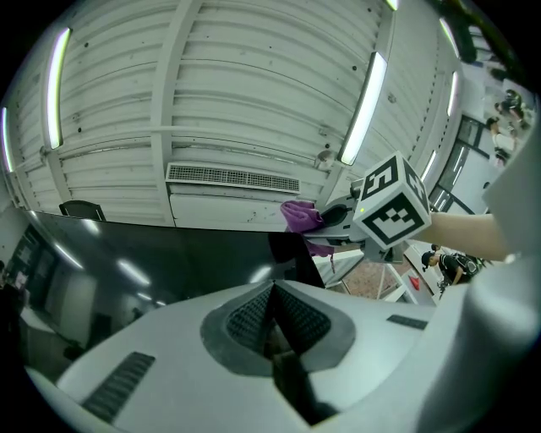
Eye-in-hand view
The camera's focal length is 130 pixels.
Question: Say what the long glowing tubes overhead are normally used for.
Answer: Lighting the room

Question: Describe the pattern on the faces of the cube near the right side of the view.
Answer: The cube's faces have black-and-white square marker patterns.

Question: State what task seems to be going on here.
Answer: Someone seems to be handling a purple cloth with a gripper beside a dark glossy surface, perhaps to wipe it.

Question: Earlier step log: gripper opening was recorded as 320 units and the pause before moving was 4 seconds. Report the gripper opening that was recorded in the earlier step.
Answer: The gripper opening was recorded as 320 units.

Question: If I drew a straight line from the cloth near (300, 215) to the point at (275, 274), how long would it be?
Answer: 10.5 centimeters

